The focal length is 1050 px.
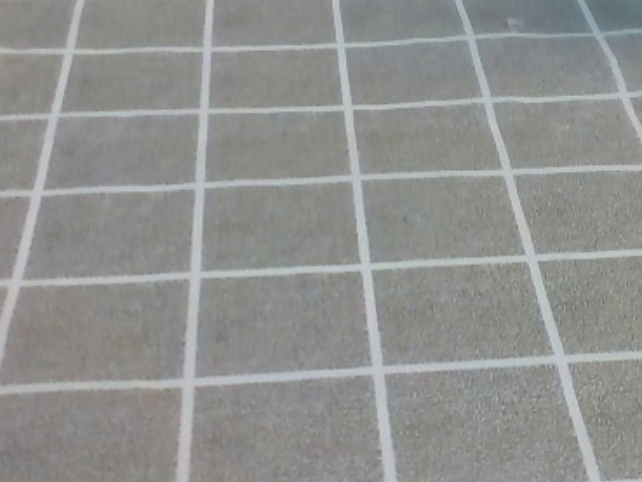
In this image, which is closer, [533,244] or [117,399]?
[117,399]

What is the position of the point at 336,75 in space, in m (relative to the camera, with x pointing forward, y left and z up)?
(0.370, -0.005, 0.058)

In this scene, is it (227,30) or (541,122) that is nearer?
(541,122)

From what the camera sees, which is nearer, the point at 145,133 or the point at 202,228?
the point at 202,228

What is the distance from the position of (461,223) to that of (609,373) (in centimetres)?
6.7

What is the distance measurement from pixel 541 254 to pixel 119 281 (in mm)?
120

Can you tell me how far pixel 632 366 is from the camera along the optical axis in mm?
271

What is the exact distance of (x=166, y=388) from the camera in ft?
0.88

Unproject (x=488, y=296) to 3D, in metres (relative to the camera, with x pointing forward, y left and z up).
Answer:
(0.290, -0.046, -0.016)

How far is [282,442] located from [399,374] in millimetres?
36

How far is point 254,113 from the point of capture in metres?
0.35

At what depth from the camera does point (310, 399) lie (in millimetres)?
266

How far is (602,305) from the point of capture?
0.942 feet

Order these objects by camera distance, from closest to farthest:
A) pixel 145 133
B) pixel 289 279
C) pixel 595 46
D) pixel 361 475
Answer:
pixel 361 475 → pixel 289 279 → pixel 145 133 → pixel 595 46

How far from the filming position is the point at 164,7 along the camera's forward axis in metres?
0.40

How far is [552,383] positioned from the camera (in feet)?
0.88

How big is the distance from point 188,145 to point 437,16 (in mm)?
116

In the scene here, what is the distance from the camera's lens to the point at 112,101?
35.9cm

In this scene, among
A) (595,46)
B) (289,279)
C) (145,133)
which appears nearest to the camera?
(289,279)

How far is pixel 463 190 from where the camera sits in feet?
1.06

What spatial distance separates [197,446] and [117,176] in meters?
0.11

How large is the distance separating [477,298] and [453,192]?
0.04 m

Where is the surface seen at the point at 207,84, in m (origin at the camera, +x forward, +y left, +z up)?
(0.366, 0.038, 0.054)
